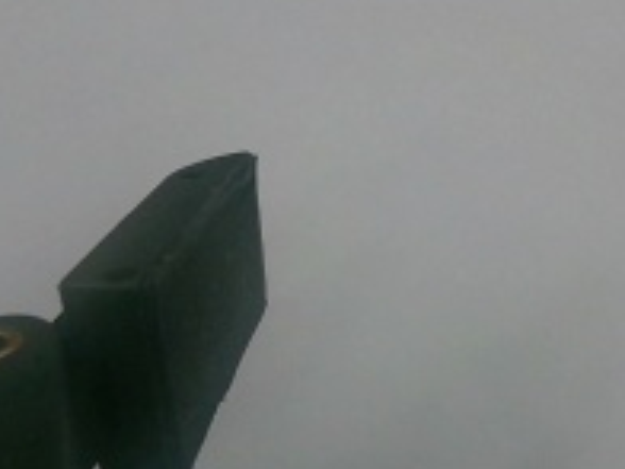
Input: What depth does the camera see pixel (304, 17) at?
Output: 0.270m
Input: What's the range from the camera to pixel (71, 65)?
Output: 0.256m
Input: Which is at a greater distance from the camera, pixel (463, 17) or pixel (87, 221)?
Output: pixel (463, 17)
Input: Tell me the distance between the camera and pixel (36, 151).
Output: 0.227m
Input: Looking at this photo, what's the depth of pixel (550, 154)?
Output: 0.213m
Input: what depth is pixel (511, 84) at
Output: 0.238m
